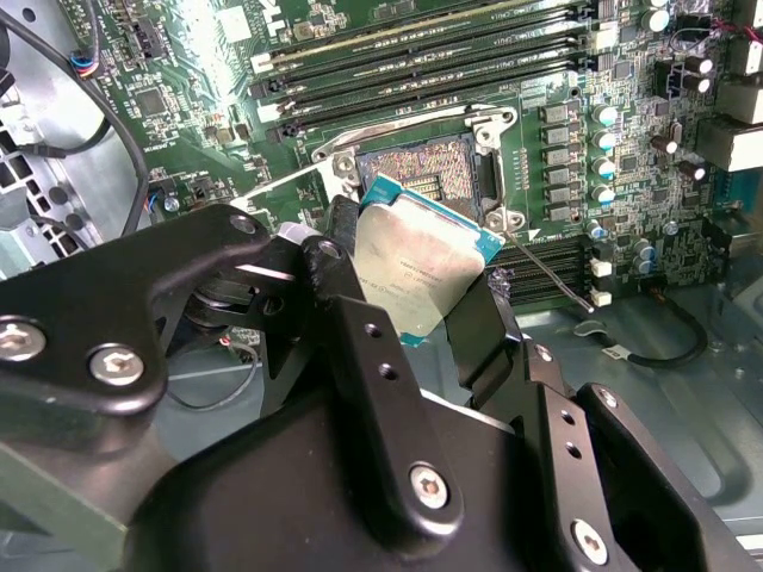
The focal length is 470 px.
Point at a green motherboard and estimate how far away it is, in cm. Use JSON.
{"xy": [236, 92], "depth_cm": 22.6}
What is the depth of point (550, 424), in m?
0.090
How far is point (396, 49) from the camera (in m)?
0.212
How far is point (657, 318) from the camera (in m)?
0.260
